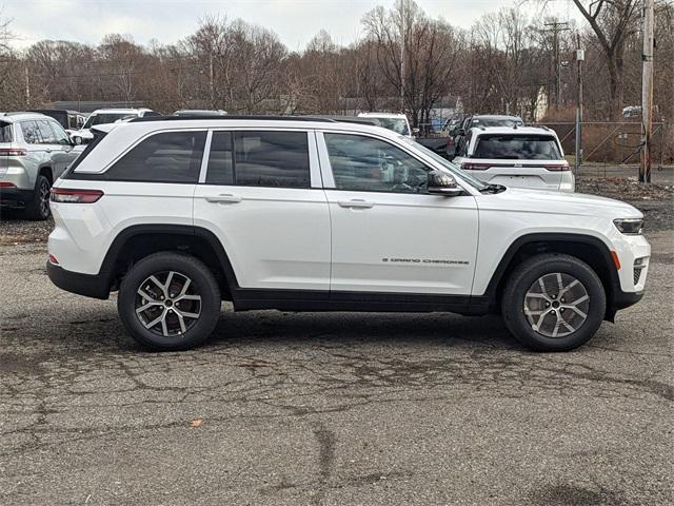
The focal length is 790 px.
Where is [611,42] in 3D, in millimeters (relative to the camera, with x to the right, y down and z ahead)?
(13914, -10656, 40125)

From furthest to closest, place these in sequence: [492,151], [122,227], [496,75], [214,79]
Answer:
1. [496,75]
2. [214,79]
3. [492,151]
4. [122,227]

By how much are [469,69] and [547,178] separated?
2407cm

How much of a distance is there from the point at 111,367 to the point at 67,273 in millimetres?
874

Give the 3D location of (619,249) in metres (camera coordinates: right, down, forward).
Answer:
(2.18, -0.03, 6.10)

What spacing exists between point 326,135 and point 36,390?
2.84 meters

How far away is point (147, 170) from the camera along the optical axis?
6164mm

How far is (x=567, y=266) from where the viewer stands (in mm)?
6070

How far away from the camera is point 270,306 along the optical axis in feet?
20.3

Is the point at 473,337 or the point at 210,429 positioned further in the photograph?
the point at 473,337

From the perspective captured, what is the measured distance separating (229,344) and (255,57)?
80.7 ft

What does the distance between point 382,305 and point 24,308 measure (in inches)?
150

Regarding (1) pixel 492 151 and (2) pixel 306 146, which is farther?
(1) pixel 492 151

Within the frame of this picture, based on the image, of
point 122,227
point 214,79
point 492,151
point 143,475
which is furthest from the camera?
point 214,79

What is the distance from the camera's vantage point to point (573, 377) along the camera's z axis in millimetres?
5539

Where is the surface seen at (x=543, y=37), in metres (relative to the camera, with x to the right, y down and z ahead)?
(16.79, -17.47, 64.19)

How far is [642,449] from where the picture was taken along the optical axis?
14.1 ft

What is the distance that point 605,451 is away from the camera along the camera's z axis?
4266 mm

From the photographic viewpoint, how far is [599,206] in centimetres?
619

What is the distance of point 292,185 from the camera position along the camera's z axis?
6129mm

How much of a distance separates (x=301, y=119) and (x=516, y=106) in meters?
35.9

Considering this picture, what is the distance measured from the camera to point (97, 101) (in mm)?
65938

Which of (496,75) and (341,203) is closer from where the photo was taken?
(341,203)
